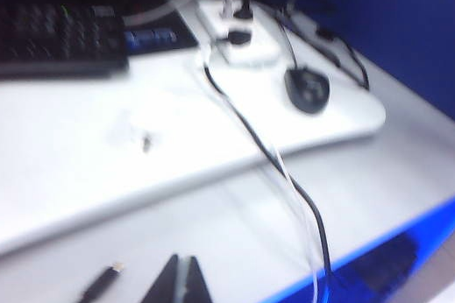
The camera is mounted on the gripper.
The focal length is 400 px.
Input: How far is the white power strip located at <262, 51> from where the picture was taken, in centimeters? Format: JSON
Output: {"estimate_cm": 63.5}
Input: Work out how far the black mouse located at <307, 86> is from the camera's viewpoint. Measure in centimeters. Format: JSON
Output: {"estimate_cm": 56.9}
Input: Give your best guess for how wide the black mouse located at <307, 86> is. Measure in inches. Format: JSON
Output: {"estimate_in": 2.4}
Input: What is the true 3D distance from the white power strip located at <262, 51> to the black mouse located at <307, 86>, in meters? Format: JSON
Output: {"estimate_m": 0.105}
